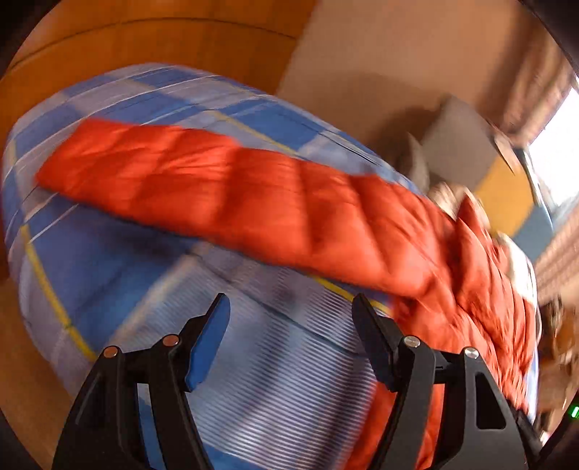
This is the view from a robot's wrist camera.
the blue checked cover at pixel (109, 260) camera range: 12.0 cm
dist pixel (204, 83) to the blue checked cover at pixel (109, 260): 41.0 cm
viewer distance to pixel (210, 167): 16.9 cm
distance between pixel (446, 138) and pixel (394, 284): 99.2 cm
